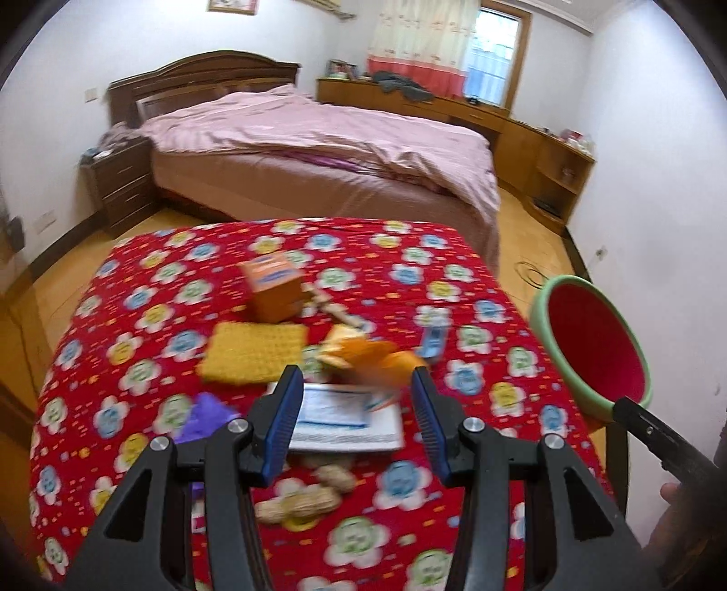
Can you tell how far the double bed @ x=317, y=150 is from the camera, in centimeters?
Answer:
Approximately 92.7 centimeters.
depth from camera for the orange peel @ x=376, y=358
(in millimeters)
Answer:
Close to 177 millimeters.
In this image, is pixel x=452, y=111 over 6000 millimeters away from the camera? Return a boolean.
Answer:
False
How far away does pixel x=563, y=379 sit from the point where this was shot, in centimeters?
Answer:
It's about 24.1 centimeters away.
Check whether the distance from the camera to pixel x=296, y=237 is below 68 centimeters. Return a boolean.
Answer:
True
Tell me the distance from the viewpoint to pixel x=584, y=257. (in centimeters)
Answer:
The depth is 148.6 centimeters.
